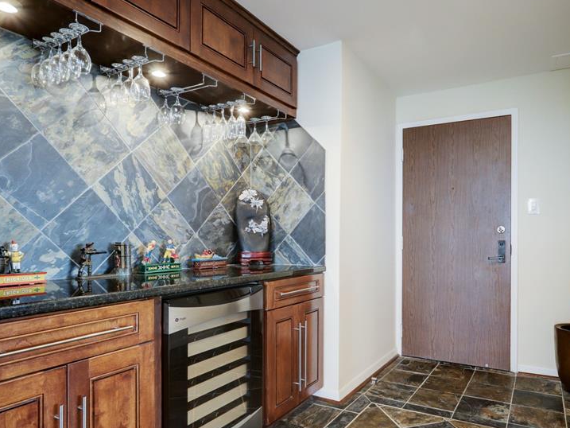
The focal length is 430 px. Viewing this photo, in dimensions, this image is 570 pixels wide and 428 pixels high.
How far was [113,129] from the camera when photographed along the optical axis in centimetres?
225

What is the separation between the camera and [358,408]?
2.59 metres

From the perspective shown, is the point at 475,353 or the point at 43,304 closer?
the point at 43,304

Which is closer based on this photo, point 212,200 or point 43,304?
point 43,304

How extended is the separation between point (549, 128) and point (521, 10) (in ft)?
3.80

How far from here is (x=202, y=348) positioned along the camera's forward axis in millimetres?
1844

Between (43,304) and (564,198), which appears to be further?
(564,198)

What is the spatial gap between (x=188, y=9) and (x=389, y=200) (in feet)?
7.19

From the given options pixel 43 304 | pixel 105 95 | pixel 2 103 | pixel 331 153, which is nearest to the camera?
pixel 43 304

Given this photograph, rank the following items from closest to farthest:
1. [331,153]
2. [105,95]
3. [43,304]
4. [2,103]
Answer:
[43,304] < [2,103] < [105,95] < [331,153]

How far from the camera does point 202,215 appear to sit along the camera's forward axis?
2.75 meters

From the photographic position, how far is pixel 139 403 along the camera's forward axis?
158 centimetres

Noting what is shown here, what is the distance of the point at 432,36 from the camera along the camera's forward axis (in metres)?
2.68

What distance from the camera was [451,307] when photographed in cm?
344

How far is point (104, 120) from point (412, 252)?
8.45ft

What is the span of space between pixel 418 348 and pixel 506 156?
1.75 meters

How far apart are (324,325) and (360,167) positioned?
114cm

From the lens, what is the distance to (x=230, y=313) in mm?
1991

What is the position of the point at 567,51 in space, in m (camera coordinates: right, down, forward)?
(1.90, -1.10, 2.77)

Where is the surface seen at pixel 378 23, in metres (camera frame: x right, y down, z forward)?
(0.56, -1.12, 2.55)

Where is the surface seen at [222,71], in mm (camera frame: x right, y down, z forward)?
(-314, -740, 2319)

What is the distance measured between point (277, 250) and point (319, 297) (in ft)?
1.60

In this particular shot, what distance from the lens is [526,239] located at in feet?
10.4
